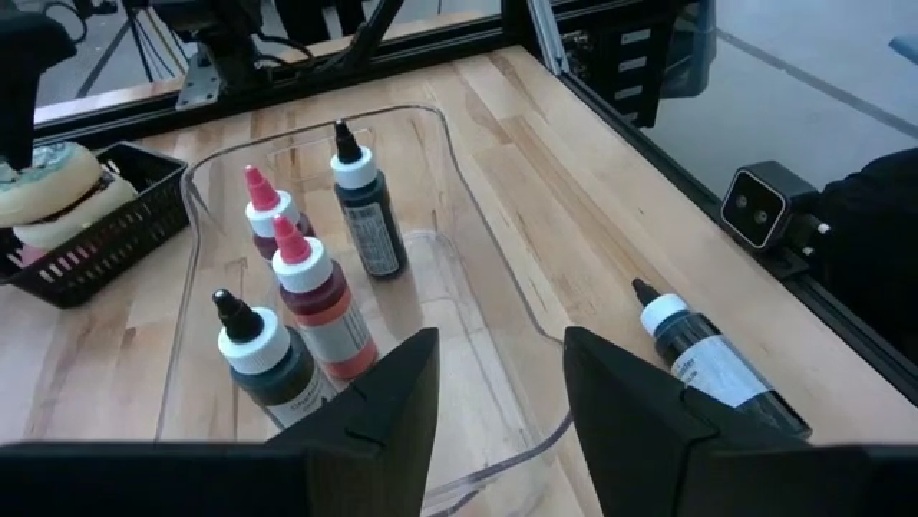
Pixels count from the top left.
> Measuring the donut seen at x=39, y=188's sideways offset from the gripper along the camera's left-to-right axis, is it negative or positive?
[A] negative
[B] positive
A
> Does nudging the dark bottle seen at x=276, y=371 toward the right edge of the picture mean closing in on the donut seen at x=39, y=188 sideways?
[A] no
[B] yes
A
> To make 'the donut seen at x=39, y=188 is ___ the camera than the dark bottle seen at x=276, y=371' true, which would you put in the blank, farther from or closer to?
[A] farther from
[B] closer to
A
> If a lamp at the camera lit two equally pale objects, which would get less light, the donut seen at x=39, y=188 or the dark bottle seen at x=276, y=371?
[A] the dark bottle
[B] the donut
B
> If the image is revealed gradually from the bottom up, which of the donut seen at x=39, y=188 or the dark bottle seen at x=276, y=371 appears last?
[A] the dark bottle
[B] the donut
B
